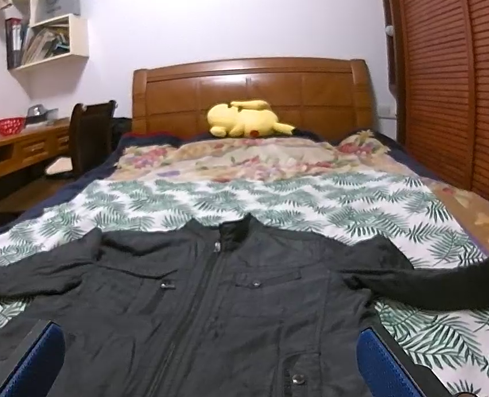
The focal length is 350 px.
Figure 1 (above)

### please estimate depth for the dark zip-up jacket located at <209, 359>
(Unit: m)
0.374

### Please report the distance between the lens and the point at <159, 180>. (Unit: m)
1.298

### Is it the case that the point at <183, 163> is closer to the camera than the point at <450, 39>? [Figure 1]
no

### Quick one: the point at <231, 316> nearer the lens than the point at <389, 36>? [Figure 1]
yes

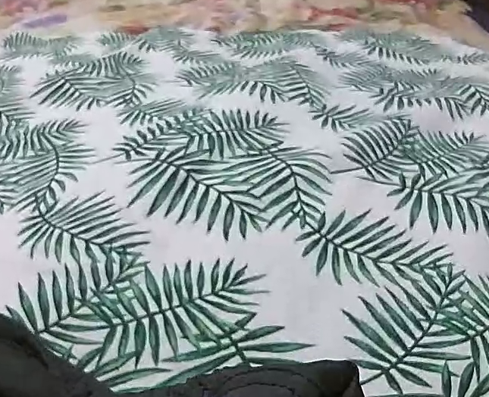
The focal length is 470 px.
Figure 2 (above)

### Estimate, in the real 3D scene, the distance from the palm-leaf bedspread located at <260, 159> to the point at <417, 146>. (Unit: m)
0.151

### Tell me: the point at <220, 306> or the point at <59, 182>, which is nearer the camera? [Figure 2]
point at <220, 306>

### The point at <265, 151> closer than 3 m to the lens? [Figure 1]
yes

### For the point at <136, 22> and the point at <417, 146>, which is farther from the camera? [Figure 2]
point at <136, 22>

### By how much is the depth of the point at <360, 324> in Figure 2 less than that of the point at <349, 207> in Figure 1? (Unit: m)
0.623

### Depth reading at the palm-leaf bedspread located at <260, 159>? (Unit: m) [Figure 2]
0.396

